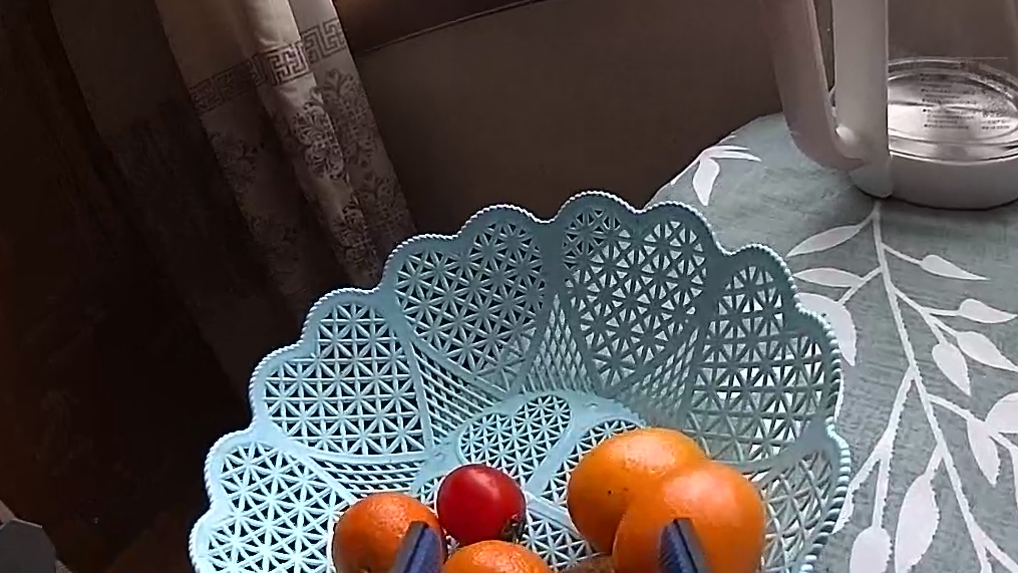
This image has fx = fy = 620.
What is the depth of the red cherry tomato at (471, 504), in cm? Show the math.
Physical span ≈ 2.9 cm
Edges: (436, 508), (524, 499)
Span in pixels = sqrt((524 - 436)^2 + (508 - 499)^2) = 88 px
Depth = focal length * physical span / span in pixels = 620 * 2.9 / 88 = 20.4 cm
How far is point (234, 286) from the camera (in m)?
1.24
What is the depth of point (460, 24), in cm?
67.8
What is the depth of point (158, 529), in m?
1.49
